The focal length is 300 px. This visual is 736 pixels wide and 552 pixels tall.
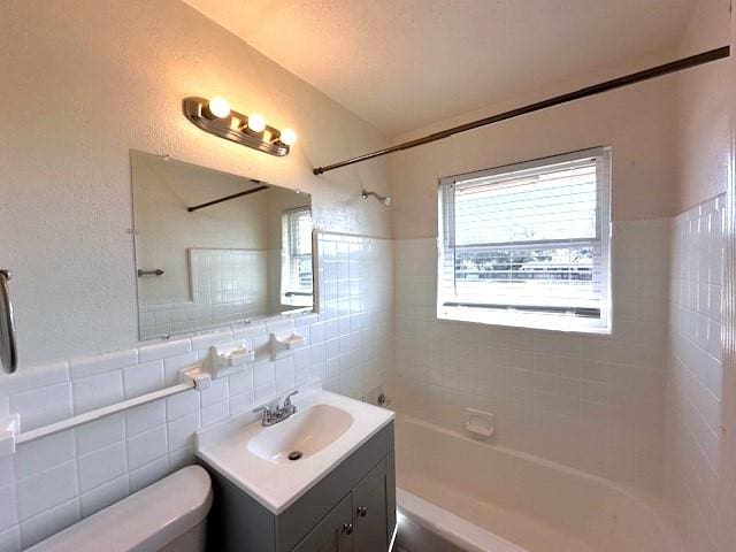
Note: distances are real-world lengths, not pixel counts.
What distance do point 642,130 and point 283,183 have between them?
5.74 feet

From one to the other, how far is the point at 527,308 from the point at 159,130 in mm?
2015

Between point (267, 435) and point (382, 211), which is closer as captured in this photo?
point (267, 435)

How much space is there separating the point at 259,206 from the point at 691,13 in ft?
6.18

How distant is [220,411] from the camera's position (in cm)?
118

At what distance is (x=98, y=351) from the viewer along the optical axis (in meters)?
0.89

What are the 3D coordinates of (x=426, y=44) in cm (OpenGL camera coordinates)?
(25, 101, -133)

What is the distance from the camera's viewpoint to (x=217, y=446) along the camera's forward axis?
3.69 ft

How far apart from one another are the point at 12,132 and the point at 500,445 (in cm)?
250

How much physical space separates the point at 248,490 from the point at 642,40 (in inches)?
91.4

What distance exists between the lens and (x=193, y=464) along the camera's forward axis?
109cm

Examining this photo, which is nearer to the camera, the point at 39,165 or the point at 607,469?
the point at 39,165

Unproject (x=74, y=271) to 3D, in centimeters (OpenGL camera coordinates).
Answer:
(-83, 1, -86)

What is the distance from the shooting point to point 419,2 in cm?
112

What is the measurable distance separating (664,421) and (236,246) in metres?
2.18

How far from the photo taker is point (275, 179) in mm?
1411

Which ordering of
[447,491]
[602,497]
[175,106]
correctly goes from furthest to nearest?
[447,491]
[602,497]
[175,106]

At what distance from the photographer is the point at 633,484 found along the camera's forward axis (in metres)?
1.56

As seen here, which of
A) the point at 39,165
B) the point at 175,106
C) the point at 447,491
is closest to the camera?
the point at 39,165

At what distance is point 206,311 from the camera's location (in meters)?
1.17

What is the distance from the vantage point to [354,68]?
149cm

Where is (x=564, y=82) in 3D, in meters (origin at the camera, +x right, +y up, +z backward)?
(1.05, 1.04, -1.63)

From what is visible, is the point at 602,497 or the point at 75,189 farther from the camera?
the point at 602,497
